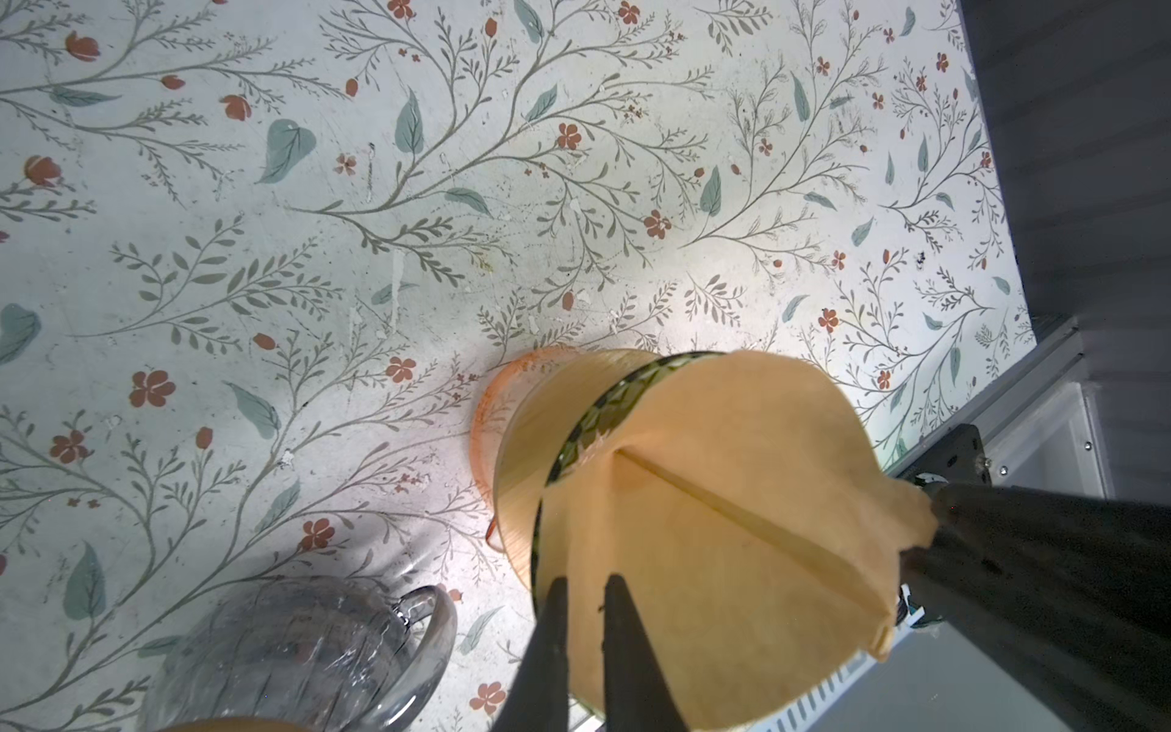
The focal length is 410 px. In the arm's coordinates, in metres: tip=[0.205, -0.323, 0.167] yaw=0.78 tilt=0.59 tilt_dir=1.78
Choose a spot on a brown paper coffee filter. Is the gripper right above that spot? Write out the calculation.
Brown paper coffee filter: pixel (758, 616)
Where the gripper would land: (492, 467)
Offset right in the image ≈ 0.056 m
Offset up in the image ≈ -0.016 m
Image right, in the arm's axes = (cos(yaw), sin(yaw)) = (cos(0.78), sin(0.78)) = (0.711, 0.703)
Image up, in the arm's axes = (-sin(yaw), cos(yaw)) = (-0.703, 0.711)
Move = offset right × image right + offset up × image up = 0.056 × (0.711, 0.703) + (-0.016) × (-0.703, 0.711) = (0.051, 0.028) m
New position = tip + move = (0.205, -0.323) + (0.051, 0.028) = (0.256, -0.295) m
Length of the move = √(0.051² + 0.028²) = 0.058 m
Lined up (within 0.02 m)? 0.058 ≥ 0.02, so no
